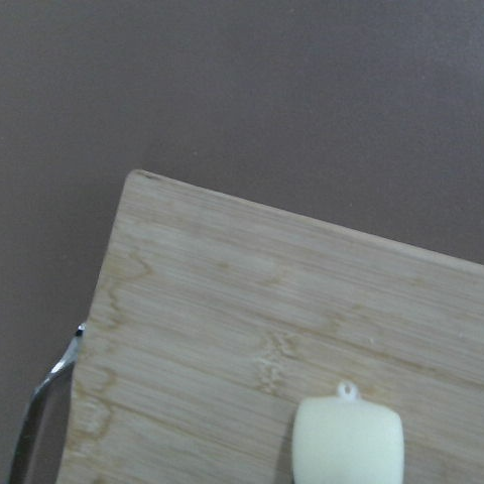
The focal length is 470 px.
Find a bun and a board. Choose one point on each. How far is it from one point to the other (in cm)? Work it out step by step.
Bun: pixel (346, 442), depth: about 13.6 cm
Board: pixel (234, 304), depth: about 16.7 cm
Gap in the image plane: about 5.2 cm
Depth gap = 16.7 - 13.6 = 3.1 cm
Distance = sqrt(gap in the image plane^2 + depth gap^2) = sqrt(5.2^2 + 3.1^2) = 6.1 cm
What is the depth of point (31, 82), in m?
0.203
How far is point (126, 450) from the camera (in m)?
0.170
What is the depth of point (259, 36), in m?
0.189
